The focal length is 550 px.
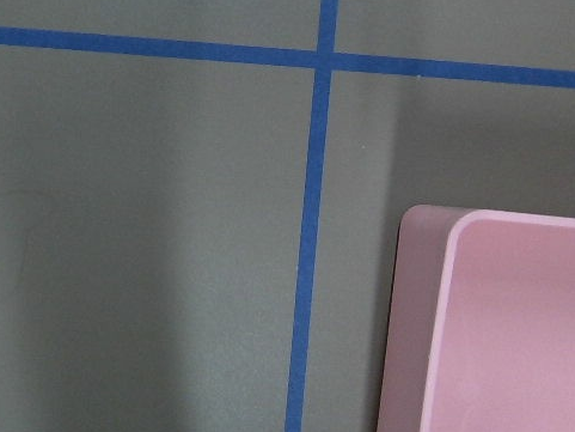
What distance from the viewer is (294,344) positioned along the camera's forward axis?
1.130 feet

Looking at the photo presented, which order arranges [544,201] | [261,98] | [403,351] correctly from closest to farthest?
[403,351]
[261,98]
[544,201]

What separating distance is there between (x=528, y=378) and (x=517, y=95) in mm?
175

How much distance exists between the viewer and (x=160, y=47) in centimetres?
31.4

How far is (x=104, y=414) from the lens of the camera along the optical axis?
34.2cm

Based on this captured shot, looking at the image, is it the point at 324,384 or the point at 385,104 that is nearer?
the point at 385,104

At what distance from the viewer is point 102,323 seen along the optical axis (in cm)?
33.4

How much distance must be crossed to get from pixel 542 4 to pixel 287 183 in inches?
7.20

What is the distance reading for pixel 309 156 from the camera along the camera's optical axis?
32.9 centimetres

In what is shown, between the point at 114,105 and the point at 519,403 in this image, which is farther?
the point at 519,403

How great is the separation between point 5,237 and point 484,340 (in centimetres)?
29.7

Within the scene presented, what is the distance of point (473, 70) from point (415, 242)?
114mm

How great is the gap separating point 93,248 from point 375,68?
19.9 centimetres

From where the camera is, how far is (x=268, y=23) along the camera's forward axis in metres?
0.317

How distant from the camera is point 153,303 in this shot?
334 millimetres

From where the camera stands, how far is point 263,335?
342mm

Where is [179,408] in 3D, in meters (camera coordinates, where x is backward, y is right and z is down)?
(-0.345, -0.067, 0.119)

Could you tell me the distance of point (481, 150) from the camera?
13.26 inches

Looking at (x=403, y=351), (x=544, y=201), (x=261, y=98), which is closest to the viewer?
(x=403, y=351)

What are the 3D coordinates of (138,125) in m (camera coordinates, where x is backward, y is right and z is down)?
(-0.319, -0.088, -0.053)

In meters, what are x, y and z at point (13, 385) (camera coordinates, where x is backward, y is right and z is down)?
(-0.335, -0.167, 0.104)

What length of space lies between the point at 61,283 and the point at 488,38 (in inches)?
11.52

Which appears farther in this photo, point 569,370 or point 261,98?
point 569,370
